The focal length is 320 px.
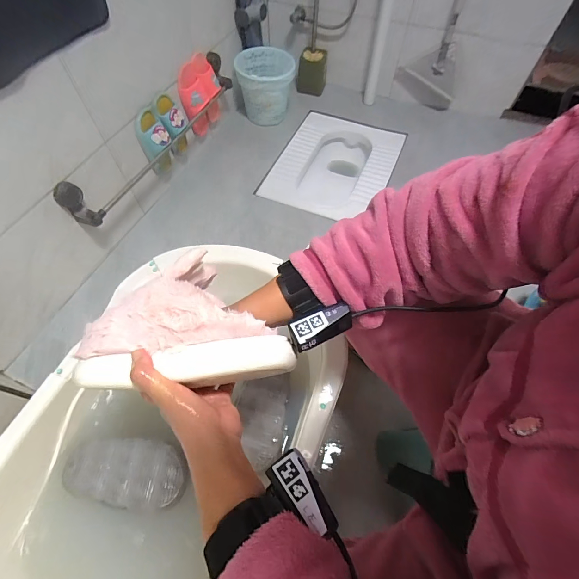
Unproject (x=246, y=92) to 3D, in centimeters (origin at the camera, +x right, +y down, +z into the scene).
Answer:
(-16.5, -76.0, 123.6)

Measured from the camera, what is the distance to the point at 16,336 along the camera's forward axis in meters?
0.802

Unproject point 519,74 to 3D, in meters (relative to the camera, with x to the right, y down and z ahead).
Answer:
(0.893, -0.835, 1.247)

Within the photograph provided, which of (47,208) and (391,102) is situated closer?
(47,208)

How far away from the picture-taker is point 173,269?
391 mm

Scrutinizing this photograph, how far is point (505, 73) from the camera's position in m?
1.255

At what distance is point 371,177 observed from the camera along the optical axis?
4.007 ft

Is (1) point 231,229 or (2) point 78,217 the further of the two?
(1) point 231,229

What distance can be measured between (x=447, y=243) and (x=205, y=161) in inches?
41.31

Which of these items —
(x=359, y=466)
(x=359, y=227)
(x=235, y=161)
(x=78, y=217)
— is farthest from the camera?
(x=235, y=161)

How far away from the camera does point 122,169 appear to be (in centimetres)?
93.0

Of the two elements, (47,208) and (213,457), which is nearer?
(213,457)

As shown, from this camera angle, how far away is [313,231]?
108.7cm

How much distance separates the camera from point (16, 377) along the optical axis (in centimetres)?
79.3

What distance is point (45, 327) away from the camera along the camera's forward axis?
2.776 feet

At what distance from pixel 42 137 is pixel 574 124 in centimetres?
90.3

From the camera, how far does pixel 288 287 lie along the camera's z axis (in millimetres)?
350

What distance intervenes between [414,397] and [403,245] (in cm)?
26.1

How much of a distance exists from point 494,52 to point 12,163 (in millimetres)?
1583

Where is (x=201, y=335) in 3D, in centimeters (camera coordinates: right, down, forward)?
(-8.9, 4.7, 32.4)

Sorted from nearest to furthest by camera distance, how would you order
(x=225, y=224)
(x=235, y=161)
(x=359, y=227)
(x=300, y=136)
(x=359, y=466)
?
(x=359, y=227)
(x=359, y=466)
(x=225, y=224)
(x=235, y=161)
(x=300, y=136)

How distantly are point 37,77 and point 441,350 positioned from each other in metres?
0.901

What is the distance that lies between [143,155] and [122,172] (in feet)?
0.282
